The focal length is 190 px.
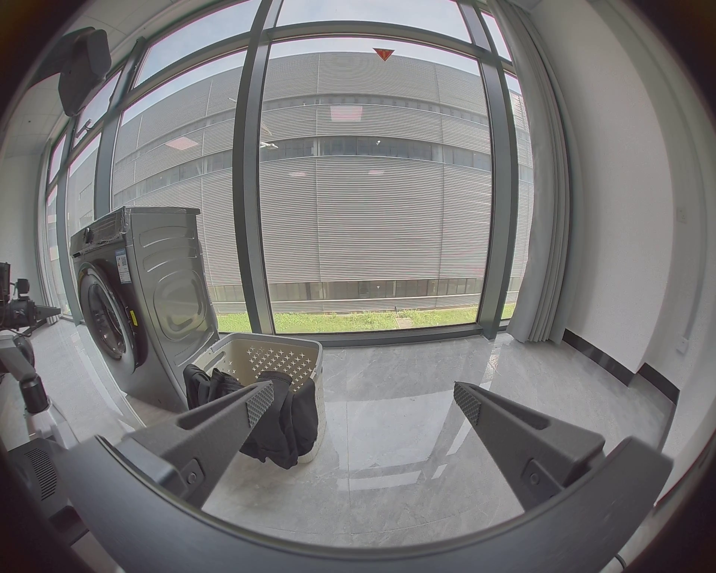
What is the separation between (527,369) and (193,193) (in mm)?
2197

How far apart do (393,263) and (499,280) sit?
2.260ft

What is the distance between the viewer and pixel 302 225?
1012 mm

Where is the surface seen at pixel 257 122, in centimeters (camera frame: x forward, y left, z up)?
(78.1, 55.2, 89.6)

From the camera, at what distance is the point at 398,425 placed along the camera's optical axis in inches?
24.98

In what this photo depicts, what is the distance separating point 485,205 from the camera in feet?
3.429

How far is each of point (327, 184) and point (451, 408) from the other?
122.4cm

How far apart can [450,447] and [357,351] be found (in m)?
0.713

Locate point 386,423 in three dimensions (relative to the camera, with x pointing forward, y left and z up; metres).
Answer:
(0.645, -0.109, -0.526)

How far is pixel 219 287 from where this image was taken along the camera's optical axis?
3.492 feet

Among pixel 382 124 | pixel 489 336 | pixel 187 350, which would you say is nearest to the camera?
pixel 187 350

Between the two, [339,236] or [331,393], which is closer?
[331,393]

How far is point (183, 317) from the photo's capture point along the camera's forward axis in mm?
613

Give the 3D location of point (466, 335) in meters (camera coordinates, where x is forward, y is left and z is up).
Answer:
(1.210, -0.746, -0.336)

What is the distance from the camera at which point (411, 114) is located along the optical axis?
0.851 metres

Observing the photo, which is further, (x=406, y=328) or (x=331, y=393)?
(x=406, y=328)

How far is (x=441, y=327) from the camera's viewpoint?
4.117 feet

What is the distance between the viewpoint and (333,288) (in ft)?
3.720

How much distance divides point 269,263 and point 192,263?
43.3 cm

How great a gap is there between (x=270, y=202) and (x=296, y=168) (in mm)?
229

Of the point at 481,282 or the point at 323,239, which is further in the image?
the point at 481,282

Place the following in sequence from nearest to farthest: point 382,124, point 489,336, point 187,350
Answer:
point 187,350 < point 382,124 < point 489,336

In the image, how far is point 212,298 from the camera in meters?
1.081
